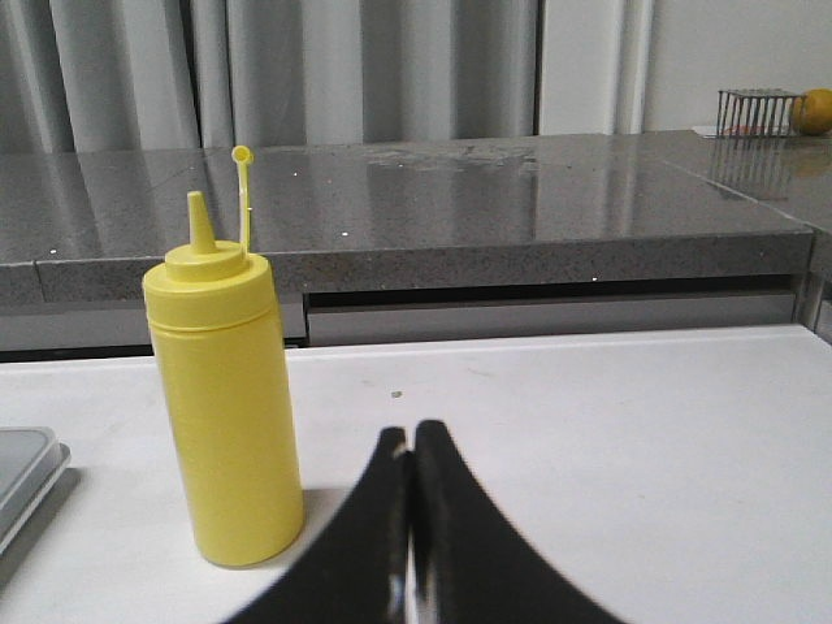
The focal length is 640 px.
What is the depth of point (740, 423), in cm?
46.4
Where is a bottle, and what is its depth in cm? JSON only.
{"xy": [224, 397], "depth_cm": 31.2}
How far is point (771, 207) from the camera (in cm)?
64.4
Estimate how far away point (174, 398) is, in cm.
31.4
